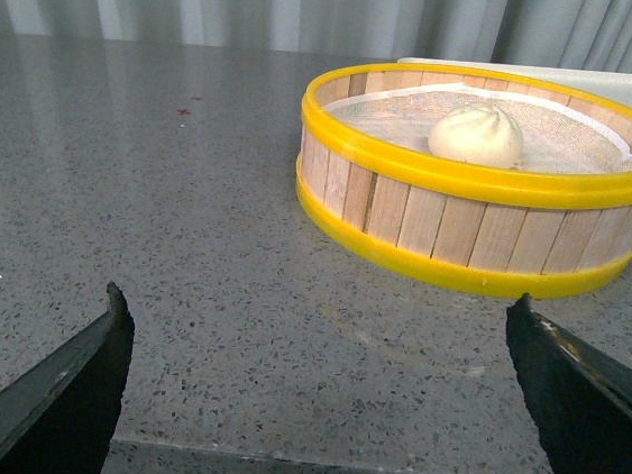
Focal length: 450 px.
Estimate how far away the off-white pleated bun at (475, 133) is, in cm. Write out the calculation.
Physical size: about 5.5 cm
Edge pixels: (433, 127), (523, 140)
Size in the image = sqrt((523 - 433)^2 + (140 - 127)^2) = 91 px
Distance = focal length * physical size / size in the image = 450 * 5.5 / 91 = 27.2 cm
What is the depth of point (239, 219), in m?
0.278
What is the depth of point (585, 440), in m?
0.078
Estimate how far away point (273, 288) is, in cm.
22.4
